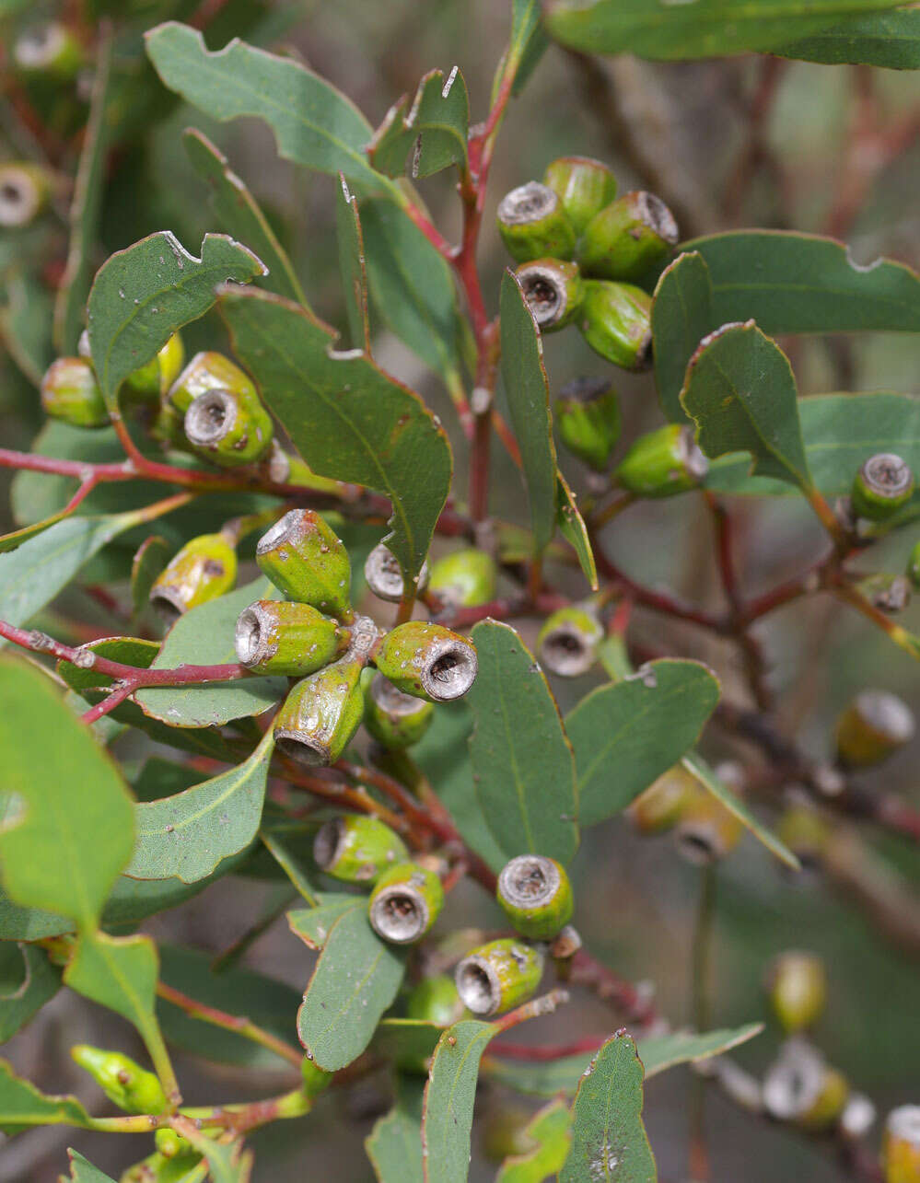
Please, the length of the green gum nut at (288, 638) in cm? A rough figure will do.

1 cm.

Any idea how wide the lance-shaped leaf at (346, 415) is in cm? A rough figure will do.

1 cm.

